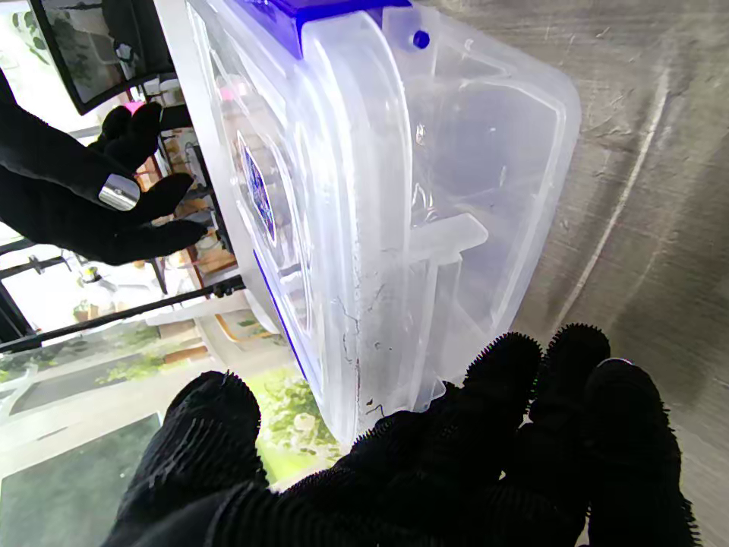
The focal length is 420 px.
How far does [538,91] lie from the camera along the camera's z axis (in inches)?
4.98

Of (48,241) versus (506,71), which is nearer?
(506,71)

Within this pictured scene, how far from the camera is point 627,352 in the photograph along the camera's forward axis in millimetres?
138

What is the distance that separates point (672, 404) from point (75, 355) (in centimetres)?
89.8

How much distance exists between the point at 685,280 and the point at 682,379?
0.109 feet

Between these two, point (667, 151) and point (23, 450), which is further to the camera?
point (23, 450)

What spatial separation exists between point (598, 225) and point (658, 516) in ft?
0.280

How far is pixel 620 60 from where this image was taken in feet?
0.364

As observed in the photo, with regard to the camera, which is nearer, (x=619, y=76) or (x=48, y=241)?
(x=619, y=76)

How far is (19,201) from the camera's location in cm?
20.6

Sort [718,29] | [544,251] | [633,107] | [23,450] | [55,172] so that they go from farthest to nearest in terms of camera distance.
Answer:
[23,450] > [55,172] > [544,251] > [633,107] > [718,29]

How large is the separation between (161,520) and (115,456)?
581 mm

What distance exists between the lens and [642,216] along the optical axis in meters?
0.119

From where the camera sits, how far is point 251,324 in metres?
0.834

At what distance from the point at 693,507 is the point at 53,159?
0.908 feet

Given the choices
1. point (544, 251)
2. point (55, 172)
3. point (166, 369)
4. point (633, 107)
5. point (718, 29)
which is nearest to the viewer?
point (718, 29)

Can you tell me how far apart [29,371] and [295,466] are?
1.769 feet

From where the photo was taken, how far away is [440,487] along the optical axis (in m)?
0.089

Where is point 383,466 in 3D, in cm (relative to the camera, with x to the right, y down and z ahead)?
(0.5, 4.6, 9.8)

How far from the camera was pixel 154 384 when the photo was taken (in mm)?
682

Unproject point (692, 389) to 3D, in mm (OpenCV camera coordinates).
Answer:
(101, 35, 122)

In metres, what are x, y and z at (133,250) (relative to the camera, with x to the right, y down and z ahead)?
(-0.136, -0.013, 0.249)

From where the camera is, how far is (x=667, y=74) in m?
0.103
